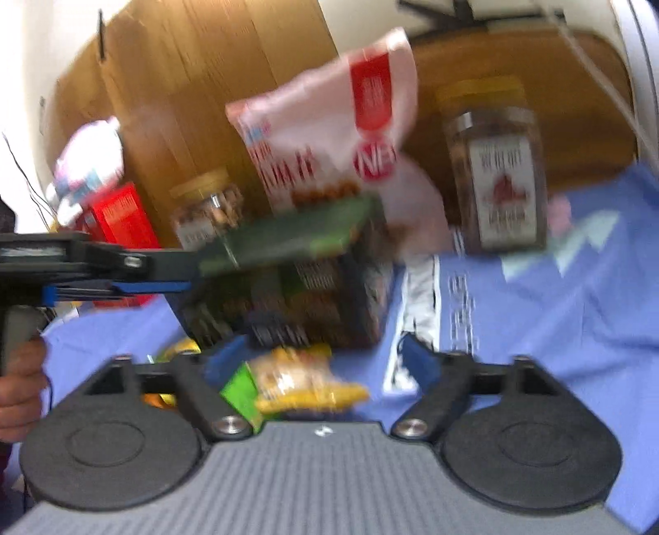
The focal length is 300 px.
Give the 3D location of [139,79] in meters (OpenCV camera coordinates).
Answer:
(-0.306, -0.314, 0.385)

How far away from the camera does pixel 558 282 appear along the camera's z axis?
0.180 m

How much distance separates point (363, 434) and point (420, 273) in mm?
247

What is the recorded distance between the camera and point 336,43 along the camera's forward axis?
30.8 cm

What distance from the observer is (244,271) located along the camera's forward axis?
22.6cm

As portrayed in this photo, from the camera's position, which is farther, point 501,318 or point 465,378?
point 501,318

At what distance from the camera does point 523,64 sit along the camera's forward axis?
235 millimetres

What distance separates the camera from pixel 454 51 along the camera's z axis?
0.851 ft

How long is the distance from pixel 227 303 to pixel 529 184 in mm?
289

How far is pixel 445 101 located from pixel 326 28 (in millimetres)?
188

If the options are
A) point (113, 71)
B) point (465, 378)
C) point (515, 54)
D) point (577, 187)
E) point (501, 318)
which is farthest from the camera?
point (113, 71)

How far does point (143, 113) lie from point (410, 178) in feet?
1.476

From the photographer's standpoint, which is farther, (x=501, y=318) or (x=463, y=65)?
(x=463, y=65)

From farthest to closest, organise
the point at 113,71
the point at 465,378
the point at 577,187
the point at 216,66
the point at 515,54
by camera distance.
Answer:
the point at 113,71
the point at 216,66
the point at 577,187
the point at 515,54
the point at 465,378

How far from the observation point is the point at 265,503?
3.7 cm

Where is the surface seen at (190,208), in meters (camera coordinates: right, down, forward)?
(-0.172, -0.075, 0.381)

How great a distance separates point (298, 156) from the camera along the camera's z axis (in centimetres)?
31.4

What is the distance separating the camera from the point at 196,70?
357 mm

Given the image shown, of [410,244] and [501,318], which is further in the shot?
[410,244]

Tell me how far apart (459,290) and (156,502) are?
0.248 m

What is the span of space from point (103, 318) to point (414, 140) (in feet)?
1.824

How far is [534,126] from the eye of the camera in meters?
0.207

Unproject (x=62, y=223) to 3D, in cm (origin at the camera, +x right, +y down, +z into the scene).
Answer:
(-41.1, -6.5, 36.1)
